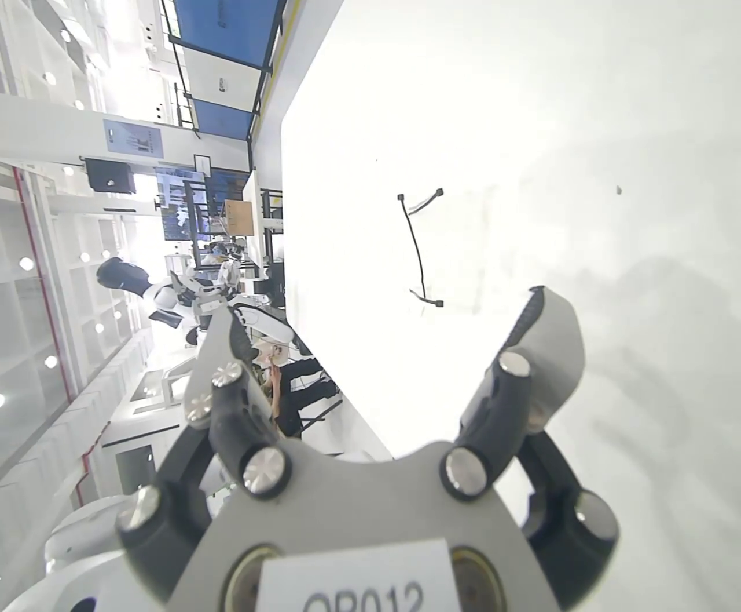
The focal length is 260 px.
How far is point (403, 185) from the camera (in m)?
0.271
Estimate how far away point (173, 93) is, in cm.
399.4
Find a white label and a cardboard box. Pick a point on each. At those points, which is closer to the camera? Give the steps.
White label: pixel (397, 576), depth ≈ 4.4 cm
Cardboard box: pixel (240, 223), depth ≈ 168.6 cm
Depths: 4.4 < 168.6
Closer to the camera: white label
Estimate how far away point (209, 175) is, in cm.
398.4
